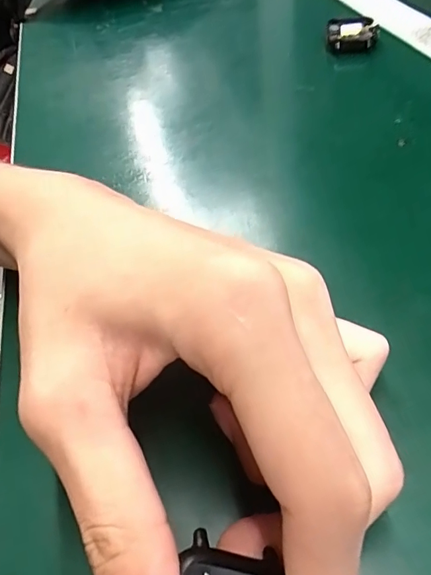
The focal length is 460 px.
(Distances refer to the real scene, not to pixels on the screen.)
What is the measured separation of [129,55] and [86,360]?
1.127ft

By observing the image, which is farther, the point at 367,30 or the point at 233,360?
the point at 367,30

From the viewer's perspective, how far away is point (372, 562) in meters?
0.124

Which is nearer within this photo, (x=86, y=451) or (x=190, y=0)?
(x=86, y=451)

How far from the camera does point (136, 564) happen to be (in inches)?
3.84

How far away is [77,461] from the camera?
107 millimetres

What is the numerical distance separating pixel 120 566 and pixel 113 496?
0.046 ft

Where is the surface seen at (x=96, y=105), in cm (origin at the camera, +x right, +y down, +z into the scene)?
(-8.7, -13.3, 33.3)

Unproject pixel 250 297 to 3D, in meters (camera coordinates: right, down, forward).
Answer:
(0.008, 0.002, 0.100)

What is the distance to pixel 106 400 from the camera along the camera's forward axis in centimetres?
11.5

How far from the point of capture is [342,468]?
0.092 m

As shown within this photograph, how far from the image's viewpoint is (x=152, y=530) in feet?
0.332

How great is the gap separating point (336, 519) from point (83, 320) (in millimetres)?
76

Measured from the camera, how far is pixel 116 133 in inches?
13.08

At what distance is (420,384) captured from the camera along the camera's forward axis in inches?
6.30

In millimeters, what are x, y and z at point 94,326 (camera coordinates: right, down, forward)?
(-32, 10, 120)

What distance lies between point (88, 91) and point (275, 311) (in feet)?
1.009

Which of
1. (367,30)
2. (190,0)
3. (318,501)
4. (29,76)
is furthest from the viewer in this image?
(190,0)

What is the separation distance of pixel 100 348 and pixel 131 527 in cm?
4.3

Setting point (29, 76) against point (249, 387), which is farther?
point (29, 76)

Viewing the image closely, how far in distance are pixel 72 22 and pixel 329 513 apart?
51.7 cm

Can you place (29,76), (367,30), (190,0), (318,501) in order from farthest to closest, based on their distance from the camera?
(190,0) → (29,76) → (367,30) → (318,501)

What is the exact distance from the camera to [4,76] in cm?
92.1
